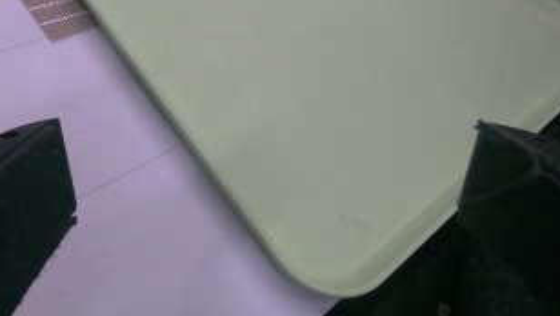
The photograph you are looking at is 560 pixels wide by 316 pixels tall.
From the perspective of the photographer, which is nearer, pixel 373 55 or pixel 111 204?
pixel 111 204

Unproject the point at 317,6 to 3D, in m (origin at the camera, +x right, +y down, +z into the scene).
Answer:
(0.025, -0.104, 0.278)

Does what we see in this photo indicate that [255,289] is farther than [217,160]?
No

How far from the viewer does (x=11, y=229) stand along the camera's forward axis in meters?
0.064

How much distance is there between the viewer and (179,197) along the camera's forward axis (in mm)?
185

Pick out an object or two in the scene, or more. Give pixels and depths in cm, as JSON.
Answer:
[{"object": "tray", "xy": [346, 89], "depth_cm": 24.9}]

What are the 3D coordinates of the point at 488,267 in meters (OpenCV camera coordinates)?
(0.130, 0.069, 0.259)

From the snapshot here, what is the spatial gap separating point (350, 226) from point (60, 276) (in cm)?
13.6

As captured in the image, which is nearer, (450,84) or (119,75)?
(119,75)

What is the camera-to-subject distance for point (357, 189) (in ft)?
0.709

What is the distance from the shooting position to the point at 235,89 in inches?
8.74

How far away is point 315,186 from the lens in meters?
0.209

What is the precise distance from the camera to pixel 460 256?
0.907ft

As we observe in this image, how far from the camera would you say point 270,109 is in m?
0.223

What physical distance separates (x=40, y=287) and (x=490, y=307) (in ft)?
0.809

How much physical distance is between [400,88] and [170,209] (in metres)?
0.169

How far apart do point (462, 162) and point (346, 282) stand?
11.6 cm

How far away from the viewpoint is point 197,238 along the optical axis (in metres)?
0.178
